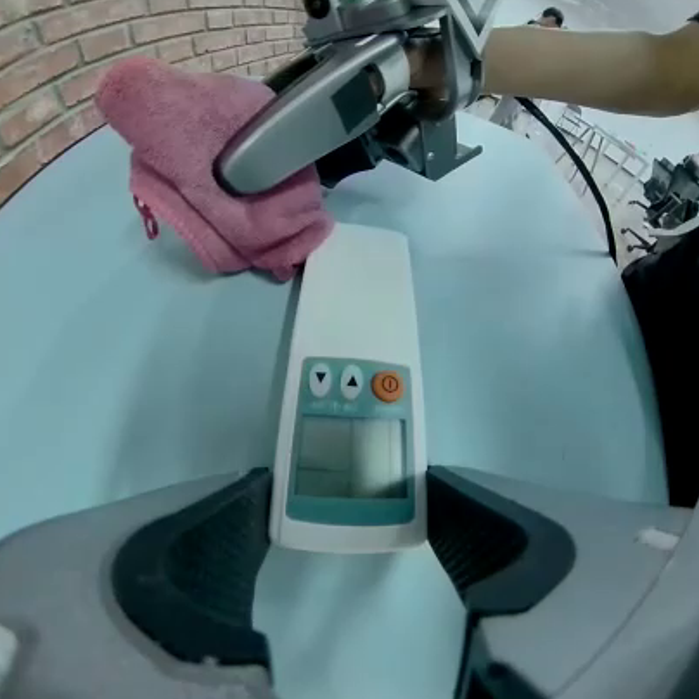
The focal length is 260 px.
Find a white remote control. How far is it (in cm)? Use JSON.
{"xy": [350, 360], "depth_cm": 10.2}
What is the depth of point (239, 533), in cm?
6.1
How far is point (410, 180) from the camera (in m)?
0.21
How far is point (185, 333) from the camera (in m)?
0.12
